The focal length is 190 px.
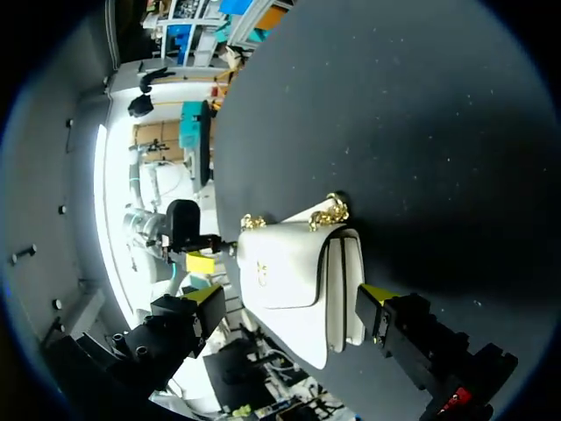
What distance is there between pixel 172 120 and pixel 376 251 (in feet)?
11.81

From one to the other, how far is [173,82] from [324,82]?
136.06 inches

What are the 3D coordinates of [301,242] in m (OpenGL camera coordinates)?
(0.009, -0.020, -0.156)

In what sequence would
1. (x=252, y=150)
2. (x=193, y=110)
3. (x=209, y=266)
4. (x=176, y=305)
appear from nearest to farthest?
(x=176, y=305), (x=209, y=266), (x=252, y=150), (x=193, y=110)

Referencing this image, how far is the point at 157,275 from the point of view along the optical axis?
0.35m

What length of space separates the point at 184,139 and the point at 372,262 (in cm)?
157.7

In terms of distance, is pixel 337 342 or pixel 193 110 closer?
pixel 337 342

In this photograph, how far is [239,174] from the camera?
1.370ft

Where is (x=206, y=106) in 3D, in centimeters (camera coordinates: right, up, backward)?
(-65.3, 86.8, -114.9)

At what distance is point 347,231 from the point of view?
5.83 inches

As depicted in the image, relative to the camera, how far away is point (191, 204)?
317 millimetres

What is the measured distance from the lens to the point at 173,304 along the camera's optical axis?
0.224 feet

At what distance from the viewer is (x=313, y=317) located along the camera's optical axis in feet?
0.45

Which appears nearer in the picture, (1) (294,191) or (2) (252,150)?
(1) (294,191)

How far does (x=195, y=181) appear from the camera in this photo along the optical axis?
5.127 feet

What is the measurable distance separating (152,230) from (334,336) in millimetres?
377

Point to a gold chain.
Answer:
[328,213]

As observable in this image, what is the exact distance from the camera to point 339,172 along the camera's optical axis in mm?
168
